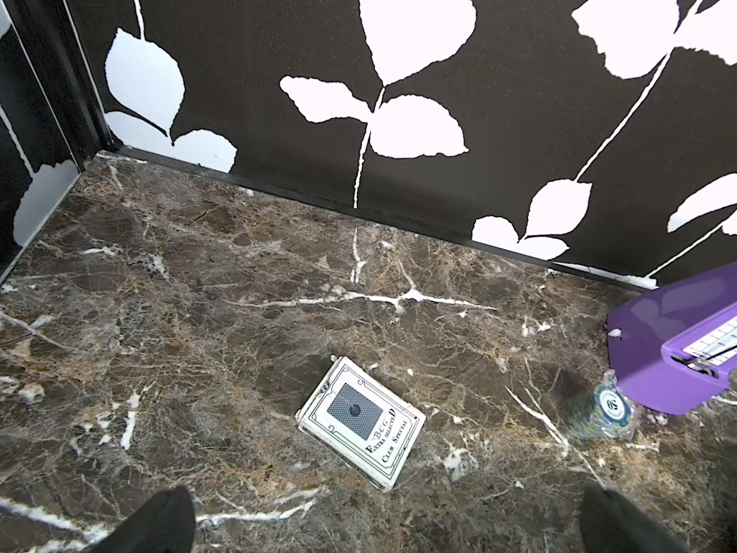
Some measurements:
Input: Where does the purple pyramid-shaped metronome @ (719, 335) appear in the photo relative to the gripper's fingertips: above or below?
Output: above
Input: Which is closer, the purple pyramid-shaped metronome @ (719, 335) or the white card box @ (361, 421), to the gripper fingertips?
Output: the white card box
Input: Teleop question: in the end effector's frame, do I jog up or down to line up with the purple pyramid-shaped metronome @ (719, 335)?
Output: down
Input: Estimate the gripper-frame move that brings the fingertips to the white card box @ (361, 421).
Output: 2.8 cm to the left, 15.1 cm down and 17.9 cm forward
